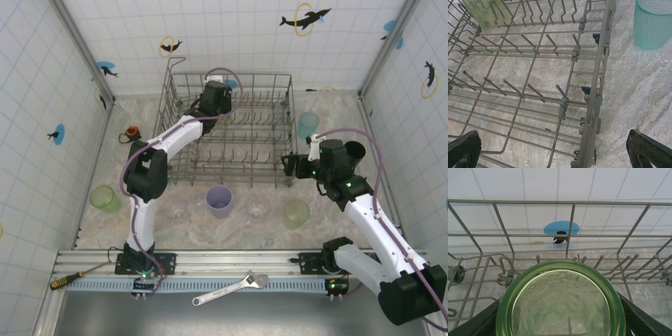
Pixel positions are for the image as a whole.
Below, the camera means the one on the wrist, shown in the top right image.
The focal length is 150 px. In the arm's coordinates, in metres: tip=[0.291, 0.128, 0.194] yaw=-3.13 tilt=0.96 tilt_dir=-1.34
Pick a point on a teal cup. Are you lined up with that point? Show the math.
Teal cup: pixel (657, 21)
Going straight down, the gripper lands at: (587, 152)
Error right in the image ≈ 0.129 m
Error up in the image ≈ 0.169 m
Image right, in the arm's axes = (cos(yaw), sin(yaw)) = (cos(-3.13), sin(-3.13)) = (-1.000, -0.012)
Image up, in the arm's axes = (-sin(yaw), cos(yaw)) = (0.012, -1.000)
Move = error right × image right + error up × image up = 0.129 × (-1.000, -0.012) + 0.169 × (0.012, -1.000) = (-0.127, -0.171) m
Target = tip + move = (0.291, 0.128) + (-0.127, -0.171) = (0.164, -0.043) m
Distance to move = √((-0.127)² + (-0.171)²) = 0.213 m
Lined up (within 0.02 m)? 0.213 ≥ 0.02, so no
